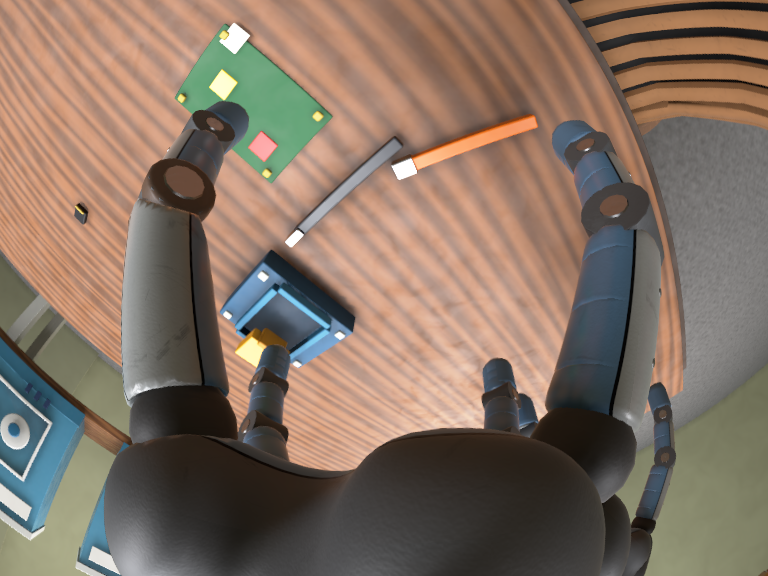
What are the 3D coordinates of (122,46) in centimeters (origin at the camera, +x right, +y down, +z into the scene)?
(-27.0, -25.0, 19.1)

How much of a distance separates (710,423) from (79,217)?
4.677 meters

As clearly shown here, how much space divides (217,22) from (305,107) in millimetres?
124

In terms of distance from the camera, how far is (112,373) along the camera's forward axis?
2.014 meters

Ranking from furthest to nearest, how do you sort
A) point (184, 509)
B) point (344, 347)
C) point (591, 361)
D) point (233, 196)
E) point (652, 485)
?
point (344, 347)
point (233, 196)
point (652, 485)
point (591, 361)
point (184, 509)

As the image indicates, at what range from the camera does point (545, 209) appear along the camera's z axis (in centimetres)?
29.3

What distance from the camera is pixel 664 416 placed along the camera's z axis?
199 mm

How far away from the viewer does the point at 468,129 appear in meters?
0.254

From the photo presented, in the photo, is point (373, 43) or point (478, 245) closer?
point (373, 43)

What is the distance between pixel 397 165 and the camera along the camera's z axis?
0.871ft

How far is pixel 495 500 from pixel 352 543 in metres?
0.015

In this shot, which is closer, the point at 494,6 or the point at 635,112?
the point at 494,6

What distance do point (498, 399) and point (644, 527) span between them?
193mm

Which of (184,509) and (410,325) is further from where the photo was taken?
(410,325)

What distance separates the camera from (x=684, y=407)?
2070 millimetres

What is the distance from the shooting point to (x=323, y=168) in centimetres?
28.3

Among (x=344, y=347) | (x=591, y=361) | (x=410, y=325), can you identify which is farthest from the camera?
(x=344, y=347)

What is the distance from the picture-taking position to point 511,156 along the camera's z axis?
265 mm

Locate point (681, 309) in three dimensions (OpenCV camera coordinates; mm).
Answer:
(537, 39, 415)

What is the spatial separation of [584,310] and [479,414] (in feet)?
1.712

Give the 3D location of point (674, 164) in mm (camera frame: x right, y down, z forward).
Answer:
(1205, -512, 901)

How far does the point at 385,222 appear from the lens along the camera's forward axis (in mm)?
315

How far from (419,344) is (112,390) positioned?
286.0cm
